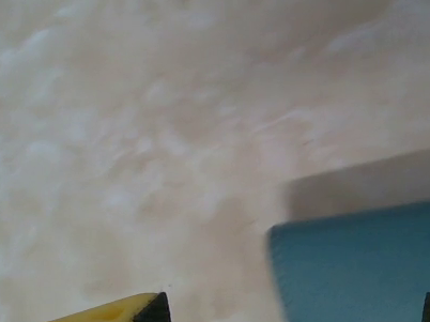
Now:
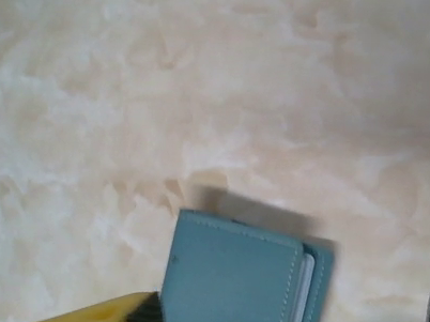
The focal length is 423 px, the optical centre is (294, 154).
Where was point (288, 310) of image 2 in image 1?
out of view
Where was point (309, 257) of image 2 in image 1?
out of view
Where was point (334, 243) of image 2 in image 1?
out of view
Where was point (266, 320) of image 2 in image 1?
out of view
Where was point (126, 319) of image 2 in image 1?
on the gripper
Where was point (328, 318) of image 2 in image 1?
out of view
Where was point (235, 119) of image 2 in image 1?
out of view
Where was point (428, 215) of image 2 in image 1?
out of view
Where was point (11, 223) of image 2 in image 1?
out of view
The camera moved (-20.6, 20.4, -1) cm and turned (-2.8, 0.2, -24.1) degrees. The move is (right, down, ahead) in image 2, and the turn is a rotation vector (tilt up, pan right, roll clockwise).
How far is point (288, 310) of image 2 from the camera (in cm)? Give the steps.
In image 1: out of view, so can't triangulate
Estimated depth ~ 19.1 cm
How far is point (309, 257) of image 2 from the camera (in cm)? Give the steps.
In image 1: out of view, so can't triangulate
Estimated depth ~ 19.6 cm
